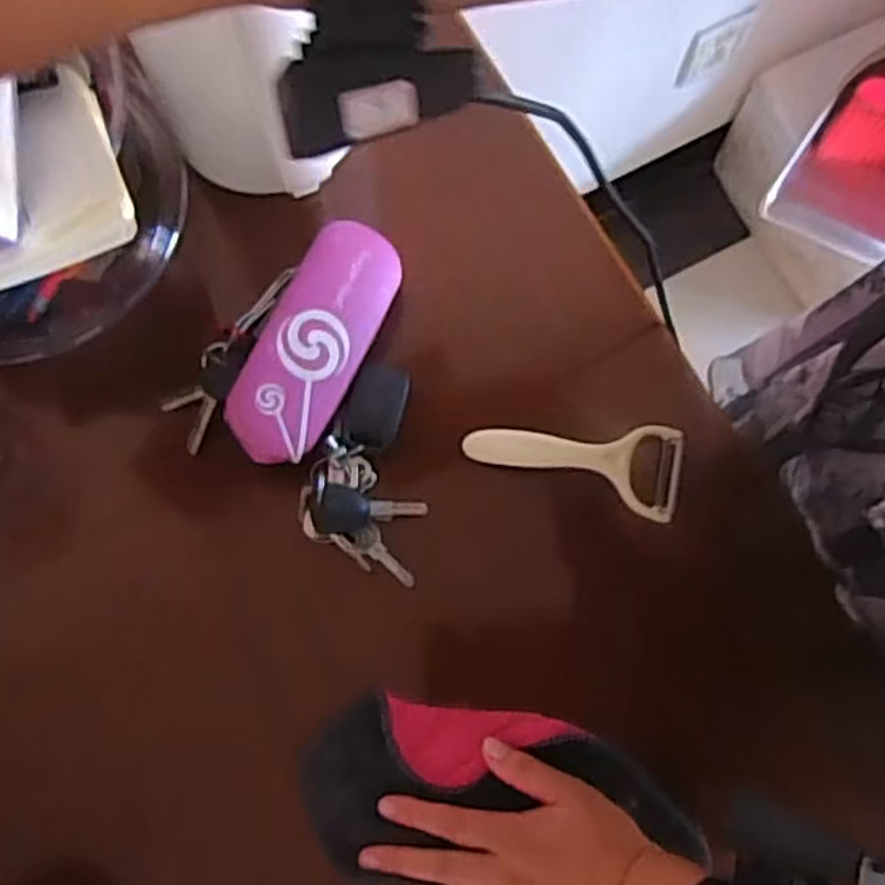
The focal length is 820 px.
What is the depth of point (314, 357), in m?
0.490
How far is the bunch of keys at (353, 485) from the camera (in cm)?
52.3
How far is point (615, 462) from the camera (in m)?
0.506
